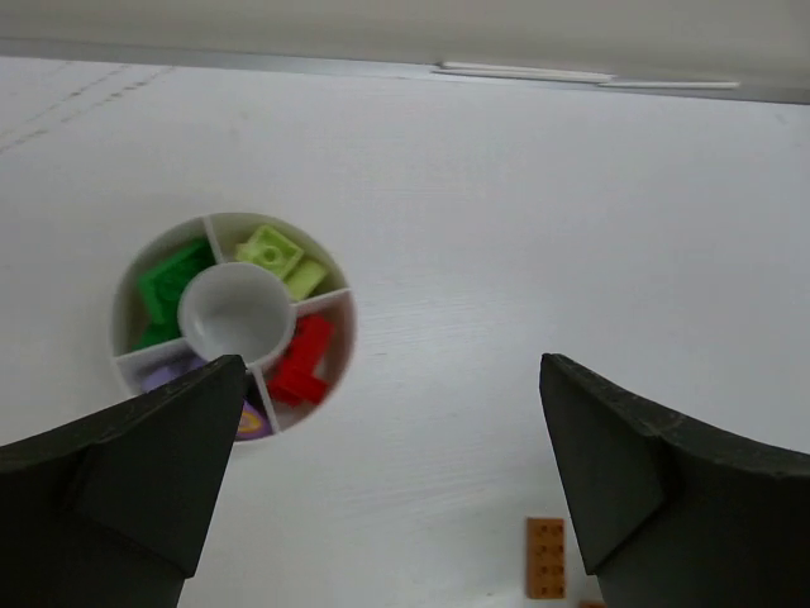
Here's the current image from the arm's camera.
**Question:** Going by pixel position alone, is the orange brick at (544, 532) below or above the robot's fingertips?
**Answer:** below

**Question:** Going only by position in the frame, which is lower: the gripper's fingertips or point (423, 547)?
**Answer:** point (423, 547)

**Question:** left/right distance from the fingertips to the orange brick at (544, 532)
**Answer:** 12.2 centimetres to the right

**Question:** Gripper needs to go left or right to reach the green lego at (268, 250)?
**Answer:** left

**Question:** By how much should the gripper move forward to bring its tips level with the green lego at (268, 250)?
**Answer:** 16.5 centimetres

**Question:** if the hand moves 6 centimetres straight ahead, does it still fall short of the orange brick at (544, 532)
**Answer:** nope

